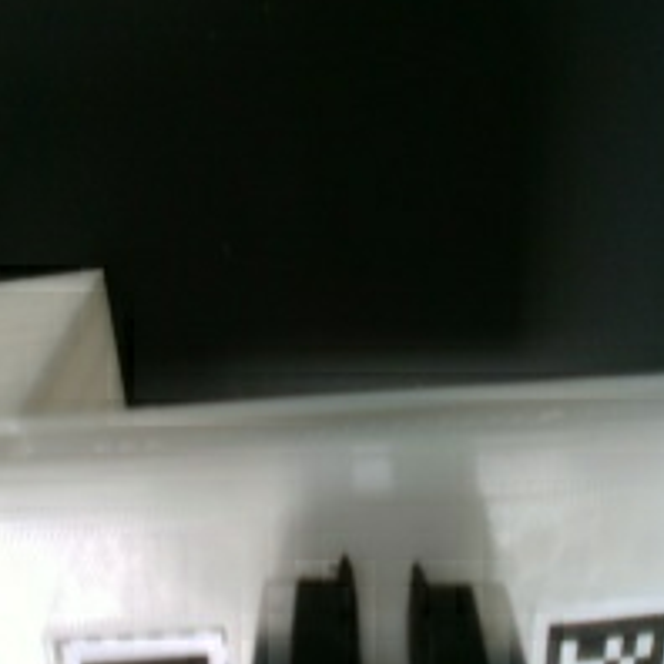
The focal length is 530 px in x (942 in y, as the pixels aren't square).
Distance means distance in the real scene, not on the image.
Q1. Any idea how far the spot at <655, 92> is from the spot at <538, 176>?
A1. 29mm

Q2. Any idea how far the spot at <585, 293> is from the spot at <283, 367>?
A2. 80mm

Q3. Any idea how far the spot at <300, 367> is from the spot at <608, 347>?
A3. 83mm

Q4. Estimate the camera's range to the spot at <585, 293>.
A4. 136mm

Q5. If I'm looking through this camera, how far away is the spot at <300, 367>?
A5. 140mm

